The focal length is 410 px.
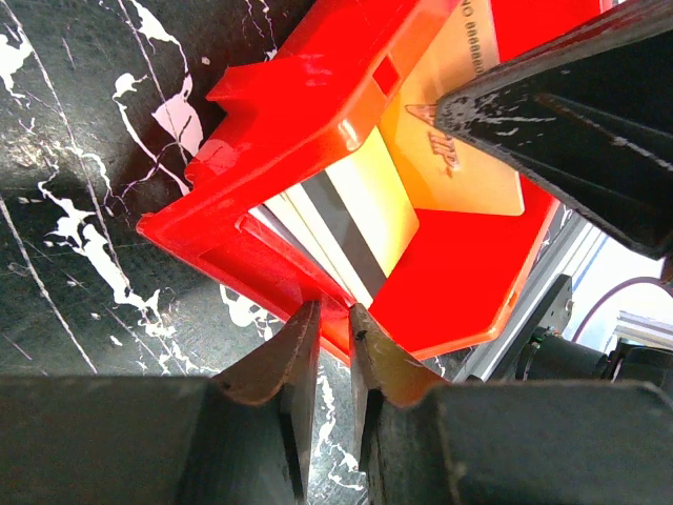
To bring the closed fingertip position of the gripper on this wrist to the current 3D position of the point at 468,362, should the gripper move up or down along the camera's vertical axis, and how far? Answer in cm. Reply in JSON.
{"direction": "down", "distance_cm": 6.7}

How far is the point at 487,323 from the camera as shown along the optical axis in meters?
0.159

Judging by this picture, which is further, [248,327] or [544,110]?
[248,327]

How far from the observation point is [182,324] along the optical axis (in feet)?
0.512

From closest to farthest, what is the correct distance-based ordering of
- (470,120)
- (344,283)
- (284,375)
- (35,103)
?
(284,375) → (35,103) → (470,120) → (344,283)

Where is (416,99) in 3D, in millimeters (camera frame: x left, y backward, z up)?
(-30, -157, 60)

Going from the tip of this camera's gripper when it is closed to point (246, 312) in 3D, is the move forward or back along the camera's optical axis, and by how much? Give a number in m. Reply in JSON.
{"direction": "forward", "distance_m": 0.026}

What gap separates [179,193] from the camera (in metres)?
0.143

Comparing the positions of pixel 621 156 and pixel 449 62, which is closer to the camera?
pixel 621 156

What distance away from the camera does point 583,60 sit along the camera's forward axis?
105mm

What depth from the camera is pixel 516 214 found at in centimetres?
17.6

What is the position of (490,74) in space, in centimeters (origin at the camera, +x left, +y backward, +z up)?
(-4.8, -12.7, 5.7)

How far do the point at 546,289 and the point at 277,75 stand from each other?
1.264 ft

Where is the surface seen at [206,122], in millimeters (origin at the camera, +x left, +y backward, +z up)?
(46, -144, 47)

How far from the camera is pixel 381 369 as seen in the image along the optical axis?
3.29 inches

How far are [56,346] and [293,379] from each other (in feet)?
0.313

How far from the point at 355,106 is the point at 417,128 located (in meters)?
0.087

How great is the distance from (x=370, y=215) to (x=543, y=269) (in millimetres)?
296

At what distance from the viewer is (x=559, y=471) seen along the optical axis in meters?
0.030

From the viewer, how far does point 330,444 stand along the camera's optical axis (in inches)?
9.30

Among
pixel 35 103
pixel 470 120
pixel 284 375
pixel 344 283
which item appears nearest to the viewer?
pixel 284 375

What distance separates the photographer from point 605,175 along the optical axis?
12.0 centimetres

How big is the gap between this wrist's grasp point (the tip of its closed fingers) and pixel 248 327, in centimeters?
4.7

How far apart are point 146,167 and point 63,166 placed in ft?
0.077

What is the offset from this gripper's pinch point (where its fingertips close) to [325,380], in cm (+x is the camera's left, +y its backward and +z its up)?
(0.5, -7.0, -4.7)

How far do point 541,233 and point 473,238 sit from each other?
0.089ft
